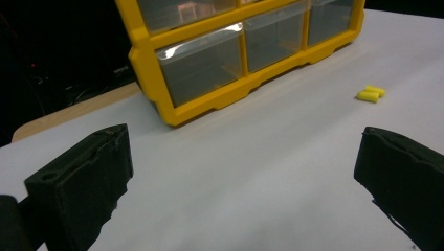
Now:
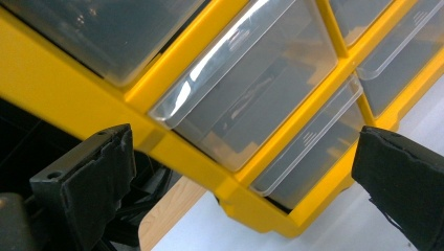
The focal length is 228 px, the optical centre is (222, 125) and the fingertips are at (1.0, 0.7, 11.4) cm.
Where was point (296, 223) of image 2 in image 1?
[176, 113]
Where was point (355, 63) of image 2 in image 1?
[243, 14]
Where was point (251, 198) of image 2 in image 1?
[153, 57]
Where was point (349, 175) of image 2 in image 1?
[220, 98]
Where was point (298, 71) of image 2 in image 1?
out of view
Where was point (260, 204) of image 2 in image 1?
[157, 69]
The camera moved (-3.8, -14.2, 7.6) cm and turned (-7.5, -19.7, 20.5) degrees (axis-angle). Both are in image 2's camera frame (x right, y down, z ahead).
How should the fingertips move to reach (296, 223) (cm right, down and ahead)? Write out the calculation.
Same point in image 1: (176, 113)
Lens distortion: small
Without the rotation = (176, 113) rotated by (7.5, 19.7, -20.5) degrees = (247, 86)
Parallax in y = 86 − 223 = -137 px
Pixels from centre = 86 − 125 = -39 px
Depth = (focal length × move down − pixels from centre × move ahead) ÷ parallax = (228 × (-14.2) − (-39) × 7.6) ÷ (-137) = (-3237.6 − (-296.4)) ÷ (-137) = -2941.2 ÷ (-137) = 21.5 cm
Right of the camera = (x − centre x) × depth ÷ focal length = (296 − 222) × 21.5 ÷ 228 = 7.0 cm
Down from the camera = (y − centre y) × depth ÷ focal length = (223 − 125) × 21.5 ÷ 228 = 9.2 cm
From the fingertips = (right, down, depth) − fingertips = (7.0, 9.2, 21.5) − (1.0, 0.7, 11.4) = (6.0, 8.5, 10.1) cm
Would the fingertips close on that exact spot? no
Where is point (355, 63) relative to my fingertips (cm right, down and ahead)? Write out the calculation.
Same point in image 1: (243, 14)
Lens distortion: small
Without the rotation = (243, 14) rotated by (7.5, 19.7, -20.5) degrees = (277, -50)
Parallax in y = -50 − 63 = -113 px
Pixels from centre = -50 − 125 = -175 px
Depth = (focal length × move down − pixels from centre × move ahead) ÷ parallax = (228 × (-14.2) − (-175) × 7.6) ÷ (-113) = (-3237.6 − (-1330)) ÷ (-113) = -1907.6 ÷ (-113) = 16.9 cm
Right of the camera ≈ 10.0 cm
Down from the camera ≈ -4.7 cm
From the fingertips = (right, down, depth) − fingertips = (10.0, -4.7, 16.9) − (1.0, 0.7, 11.4) = (9.0, -5.4, 5.5) cm
Would the fingertips close on that exact spot? no
